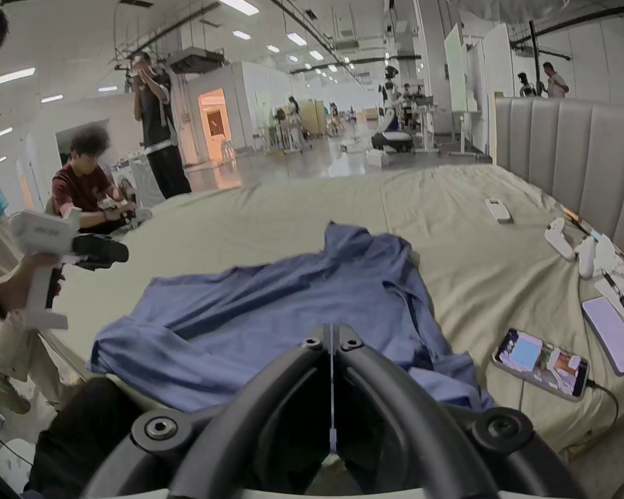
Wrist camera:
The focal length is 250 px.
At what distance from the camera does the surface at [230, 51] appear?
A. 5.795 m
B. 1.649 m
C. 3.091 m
A
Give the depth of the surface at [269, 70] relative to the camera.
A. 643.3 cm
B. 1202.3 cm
A
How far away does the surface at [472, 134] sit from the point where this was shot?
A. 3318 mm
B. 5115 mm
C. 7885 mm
A
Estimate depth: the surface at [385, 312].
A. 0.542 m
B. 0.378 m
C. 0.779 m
B
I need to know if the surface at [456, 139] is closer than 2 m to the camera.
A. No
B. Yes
A
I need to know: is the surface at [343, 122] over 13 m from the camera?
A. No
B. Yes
A
